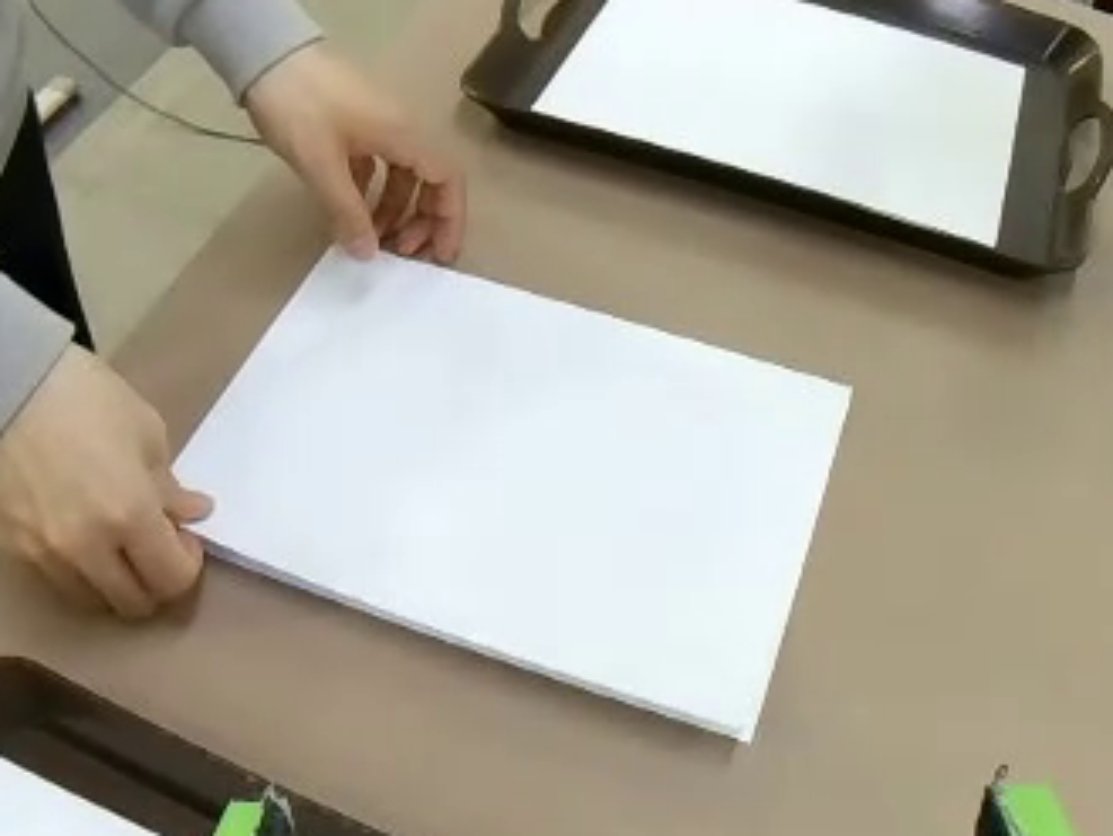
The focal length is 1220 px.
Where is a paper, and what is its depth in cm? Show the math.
Pixel: (570, 492)
Edge pixels: (229, 391), (799, 565)
Size in the image = sqrt((799 - 229)**2 + (565 - 391)**2) = 596 px
Actual size ~ 29.4 cm
Distance from the camera = focal length * actual size / size in the image = 1220 * 29.4 / 596 = 60.2 cm
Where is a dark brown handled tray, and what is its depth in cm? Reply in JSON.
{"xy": [1067, 130], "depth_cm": 77.7}
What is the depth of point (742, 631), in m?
0.537
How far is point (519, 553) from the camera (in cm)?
55.4
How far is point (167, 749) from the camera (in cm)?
45.8
